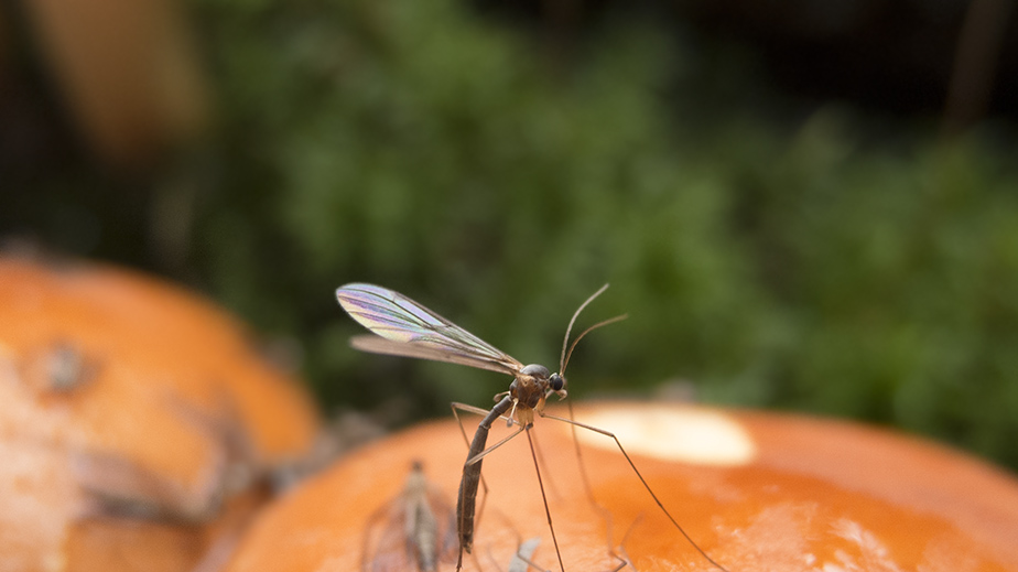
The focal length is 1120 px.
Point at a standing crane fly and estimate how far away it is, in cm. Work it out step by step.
Position in the image: (510, 405)
Opposite edges: (361, 282), (723, 570)
Apparent span = sqrt((723 - 361)^2 + (570 - 282)^2) = 463 px
Physical span ≈ 1.4 cm
Distance from the camera = focal length * physical span / apparent span = 1120 * 1.4 / 463 = 3.4 cm
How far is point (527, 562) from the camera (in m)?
0.032
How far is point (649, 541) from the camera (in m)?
0.033
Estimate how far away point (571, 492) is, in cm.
3.5
